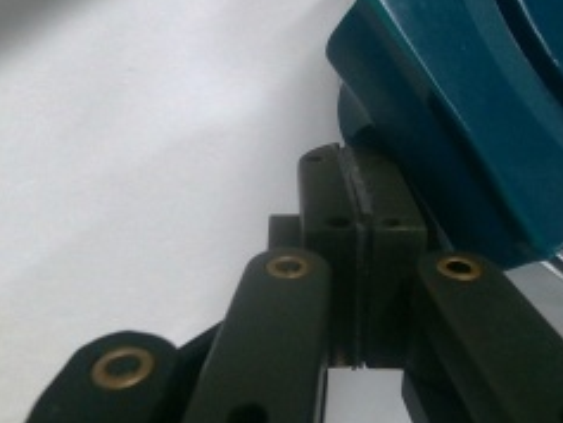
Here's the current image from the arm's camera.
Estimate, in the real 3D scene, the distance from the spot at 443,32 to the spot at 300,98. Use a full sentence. The distance separating the spot at 443,32 and the spot at 300,98 is roughly 66 millimeters.
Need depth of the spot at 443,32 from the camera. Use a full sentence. The image puts the spot at 443,32 at a depth of 87 millimeters.
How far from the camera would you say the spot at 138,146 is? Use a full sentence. The range from the camera to the spot at 138,146 is 134 millimeters.
